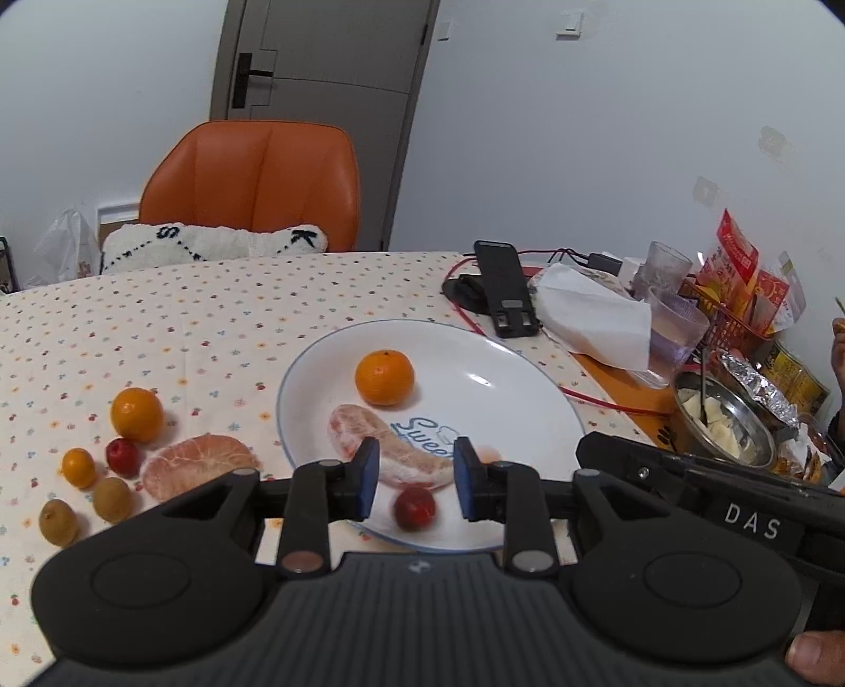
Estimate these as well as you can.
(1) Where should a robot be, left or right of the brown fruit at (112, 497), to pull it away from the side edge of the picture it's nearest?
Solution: right
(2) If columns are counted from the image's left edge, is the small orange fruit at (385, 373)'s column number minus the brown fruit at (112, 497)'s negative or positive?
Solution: positive
